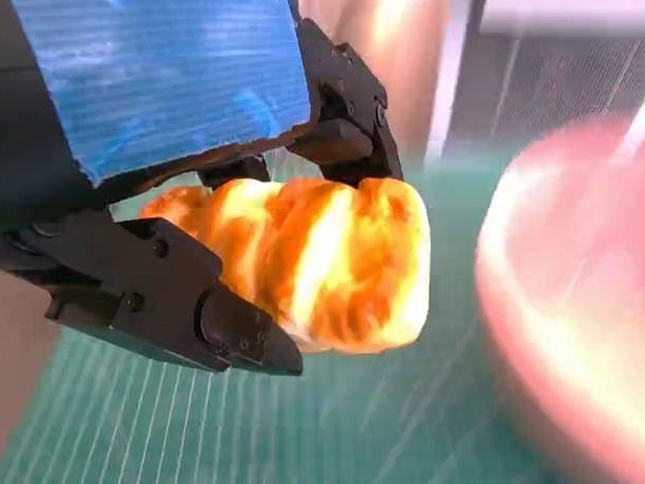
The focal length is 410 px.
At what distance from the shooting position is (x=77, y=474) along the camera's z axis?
209mm

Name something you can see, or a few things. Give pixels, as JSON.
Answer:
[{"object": "bread", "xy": [321, 262]}]

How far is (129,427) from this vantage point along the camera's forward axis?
0.23 meters

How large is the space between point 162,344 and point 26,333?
25.7 centimetres

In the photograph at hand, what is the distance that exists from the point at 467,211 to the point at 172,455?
27.4 cm

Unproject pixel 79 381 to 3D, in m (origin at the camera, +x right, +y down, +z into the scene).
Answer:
(-0.147, 0.084, 0.245)

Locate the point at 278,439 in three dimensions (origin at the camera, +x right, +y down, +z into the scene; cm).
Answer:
(-2.3, 10.6, 21.9)

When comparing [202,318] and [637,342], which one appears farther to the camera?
[637,342]

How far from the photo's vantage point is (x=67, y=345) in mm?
262

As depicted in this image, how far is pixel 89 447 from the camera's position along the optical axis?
0.717 ft

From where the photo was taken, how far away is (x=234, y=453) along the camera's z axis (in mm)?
215

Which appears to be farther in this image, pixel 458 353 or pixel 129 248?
pixel 458 353

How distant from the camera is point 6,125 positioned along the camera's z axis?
0.156 ft

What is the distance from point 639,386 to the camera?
0.746 ft

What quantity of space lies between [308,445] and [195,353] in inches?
6.21

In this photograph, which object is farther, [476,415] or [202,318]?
[476,415]

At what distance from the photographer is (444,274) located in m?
0.29

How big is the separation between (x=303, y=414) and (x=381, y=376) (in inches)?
2.00
